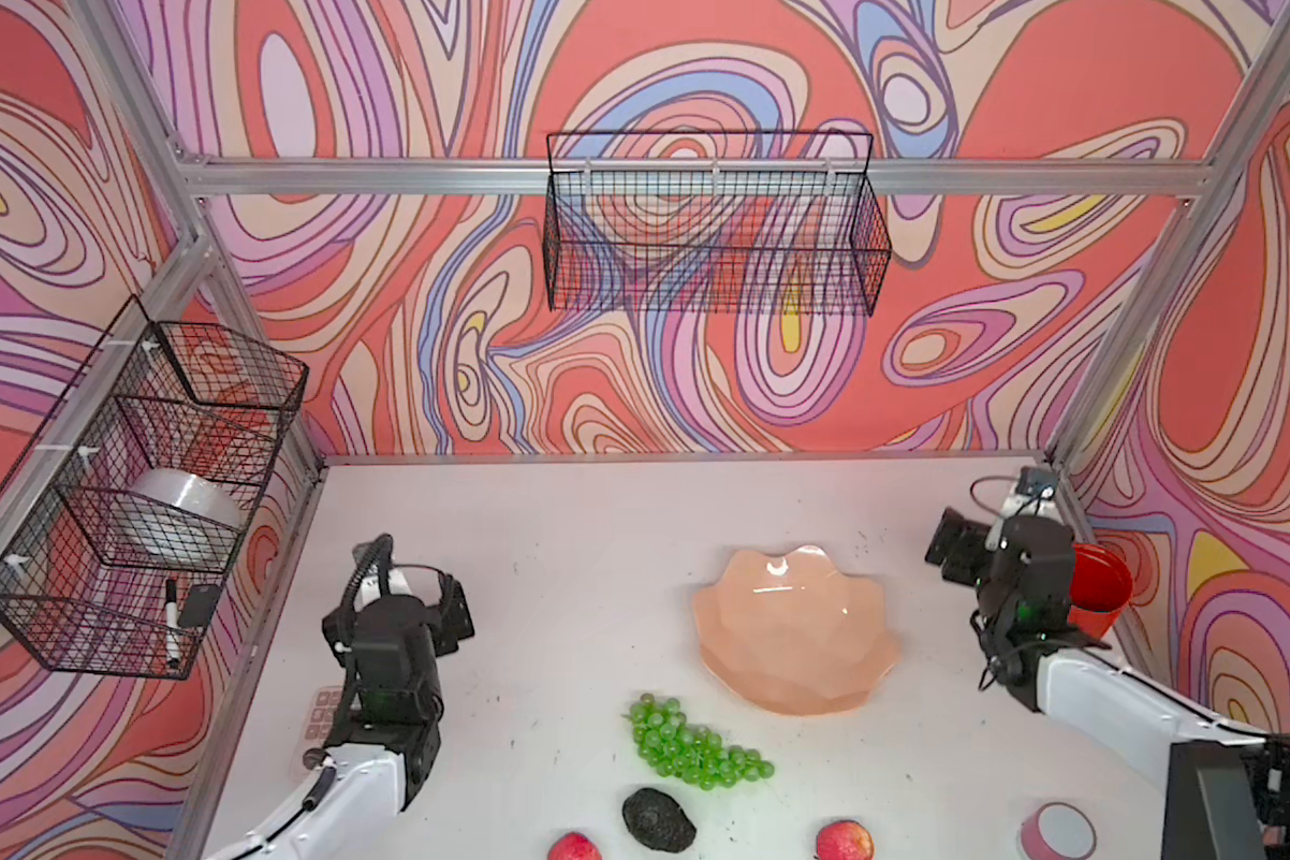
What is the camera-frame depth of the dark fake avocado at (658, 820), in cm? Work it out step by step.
Edges: (630, 792), (686, 848)
True size ~ 8.1 cm
Size in the image = sqrt((686 - 630)**2 + (848 - 792)**2) = 79 px
Focal length ~ 790 px
Depth = focal length * true size / size in the image = 790 * 8.1 / 79 = 81.0 cm
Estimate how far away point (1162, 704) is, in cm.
55.0
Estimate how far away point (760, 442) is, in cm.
127.6
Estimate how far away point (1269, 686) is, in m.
0.864
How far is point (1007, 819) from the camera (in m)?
0.883
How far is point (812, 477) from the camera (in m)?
1.231
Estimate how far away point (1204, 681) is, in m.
0.971
